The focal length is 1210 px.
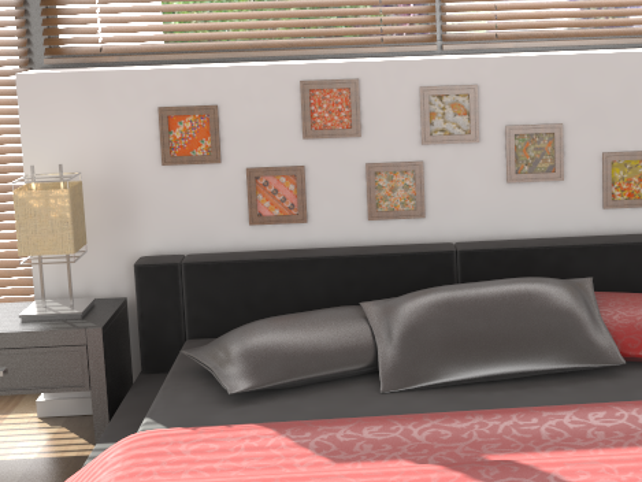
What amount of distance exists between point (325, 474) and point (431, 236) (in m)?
1.63

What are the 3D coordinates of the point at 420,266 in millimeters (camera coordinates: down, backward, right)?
(85, -4079, 337)

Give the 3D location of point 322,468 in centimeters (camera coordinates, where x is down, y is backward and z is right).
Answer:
(53, -284, 1)

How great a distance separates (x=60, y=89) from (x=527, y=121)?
1.59 metres

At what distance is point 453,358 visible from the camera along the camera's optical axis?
3455 millimetres

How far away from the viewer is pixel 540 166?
4.18 meters

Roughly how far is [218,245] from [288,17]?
0.86 meters

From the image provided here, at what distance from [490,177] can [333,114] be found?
1.93 ft

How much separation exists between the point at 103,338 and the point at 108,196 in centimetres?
58

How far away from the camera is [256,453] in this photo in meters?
2.97

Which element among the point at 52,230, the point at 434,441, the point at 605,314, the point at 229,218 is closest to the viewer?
the point at 434,441

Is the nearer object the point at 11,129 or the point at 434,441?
the point at 434,441

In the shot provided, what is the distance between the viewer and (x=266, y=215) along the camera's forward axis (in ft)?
14.0

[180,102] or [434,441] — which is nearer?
[434,441]

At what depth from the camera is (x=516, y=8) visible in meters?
4.35

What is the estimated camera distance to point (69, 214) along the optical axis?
3971mm

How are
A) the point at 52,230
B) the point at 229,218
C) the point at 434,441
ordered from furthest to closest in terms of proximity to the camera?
the point at 229,218
the point at 52,230
the point at 434,441

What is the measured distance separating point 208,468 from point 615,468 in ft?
3.08

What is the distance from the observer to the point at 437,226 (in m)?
4.24

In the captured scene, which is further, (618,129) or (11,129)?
(11,129)

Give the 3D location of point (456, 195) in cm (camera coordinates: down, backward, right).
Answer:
(-16, -422, 47)

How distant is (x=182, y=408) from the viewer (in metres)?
3.42

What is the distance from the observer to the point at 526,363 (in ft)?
11.3
